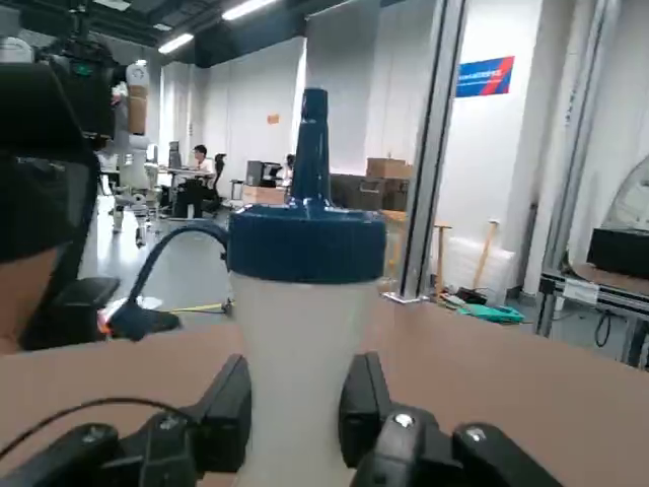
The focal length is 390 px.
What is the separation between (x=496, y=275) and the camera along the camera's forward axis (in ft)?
10.529

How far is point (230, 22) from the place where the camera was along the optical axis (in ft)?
19.139

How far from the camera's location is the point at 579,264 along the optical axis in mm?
1242

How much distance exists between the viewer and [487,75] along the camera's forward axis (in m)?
3.307

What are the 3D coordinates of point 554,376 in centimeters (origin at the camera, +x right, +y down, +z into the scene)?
(25.3, 14.5, 43.5)

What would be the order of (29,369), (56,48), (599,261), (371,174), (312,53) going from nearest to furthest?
(29,369), (599,261), (56,48), (371,174), (312,53)

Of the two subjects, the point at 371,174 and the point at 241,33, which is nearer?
the point at 371,174

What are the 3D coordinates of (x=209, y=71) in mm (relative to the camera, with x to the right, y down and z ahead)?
(-1822, -2717, 6012)

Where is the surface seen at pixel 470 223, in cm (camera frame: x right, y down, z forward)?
(126.2, -21.3, 347.2)

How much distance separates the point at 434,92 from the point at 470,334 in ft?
1.250

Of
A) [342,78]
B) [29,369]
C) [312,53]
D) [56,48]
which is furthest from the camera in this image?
[312,53]

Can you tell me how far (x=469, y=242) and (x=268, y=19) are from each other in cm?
462.3

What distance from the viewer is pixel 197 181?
5668 mm

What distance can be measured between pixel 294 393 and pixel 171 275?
3.372 m

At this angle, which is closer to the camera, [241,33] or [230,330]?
[230,330]

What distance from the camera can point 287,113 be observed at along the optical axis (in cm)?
579.7

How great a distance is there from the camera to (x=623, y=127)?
3.004m

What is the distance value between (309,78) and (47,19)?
3771 millimetres

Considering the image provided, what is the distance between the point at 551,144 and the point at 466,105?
0.796 m

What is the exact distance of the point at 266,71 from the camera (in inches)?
235.23

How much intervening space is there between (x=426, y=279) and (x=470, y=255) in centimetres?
290.6

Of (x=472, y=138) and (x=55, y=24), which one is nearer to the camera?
(x=472, y=138)

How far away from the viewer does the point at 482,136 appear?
3368mm
